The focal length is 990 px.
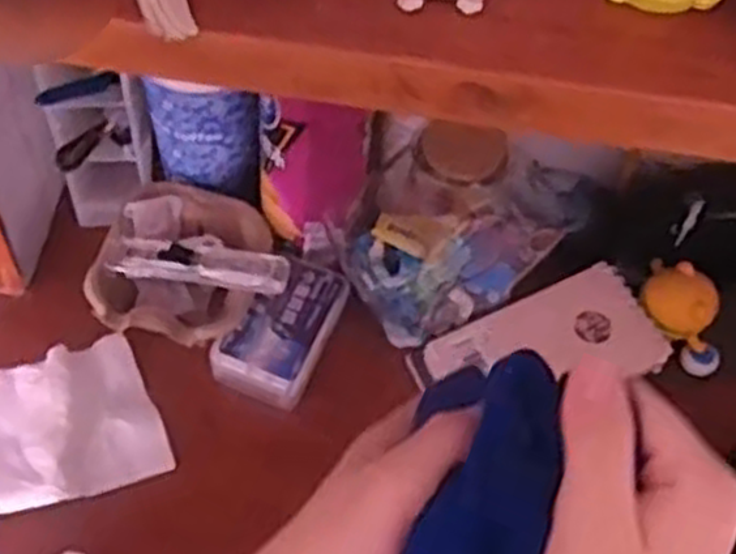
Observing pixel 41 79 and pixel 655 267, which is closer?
pixel 41 79

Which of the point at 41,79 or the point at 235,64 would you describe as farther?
the point at 41,79

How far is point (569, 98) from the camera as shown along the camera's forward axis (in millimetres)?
313

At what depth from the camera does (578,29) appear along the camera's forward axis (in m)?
0.323

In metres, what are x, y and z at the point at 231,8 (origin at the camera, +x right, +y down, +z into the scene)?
(-0.044, -0.087, 0.316)

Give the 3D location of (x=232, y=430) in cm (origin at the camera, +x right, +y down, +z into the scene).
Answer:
(-8.5, 9.6, 61.8)

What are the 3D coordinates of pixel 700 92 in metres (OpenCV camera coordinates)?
(0.103, -0.058, 0.314)

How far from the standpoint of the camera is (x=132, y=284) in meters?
0.625

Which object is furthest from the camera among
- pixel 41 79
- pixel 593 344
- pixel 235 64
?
pixel 593 344

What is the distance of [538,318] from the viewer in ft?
2.086

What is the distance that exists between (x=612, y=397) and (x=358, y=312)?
350 millimetres

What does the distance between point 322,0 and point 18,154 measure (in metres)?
0.355

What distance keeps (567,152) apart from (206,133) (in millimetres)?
254

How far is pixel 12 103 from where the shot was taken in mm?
581

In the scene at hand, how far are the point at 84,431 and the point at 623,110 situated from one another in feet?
1.300

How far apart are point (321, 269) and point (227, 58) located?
342 mm

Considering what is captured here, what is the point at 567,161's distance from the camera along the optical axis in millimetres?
702

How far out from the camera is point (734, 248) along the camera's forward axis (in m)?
0.688

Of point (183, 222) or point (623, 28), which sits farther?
point (183, 222)

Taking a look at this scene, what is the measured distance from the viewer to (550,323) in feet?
2.076

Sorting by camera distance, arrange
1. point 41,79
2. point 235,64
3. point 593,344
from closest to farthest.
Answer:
point 235,64 < point 41,79 < point 593,344

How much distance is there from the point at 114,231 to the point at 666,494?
417 mm

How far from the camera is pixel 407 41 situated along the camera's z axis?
311mm
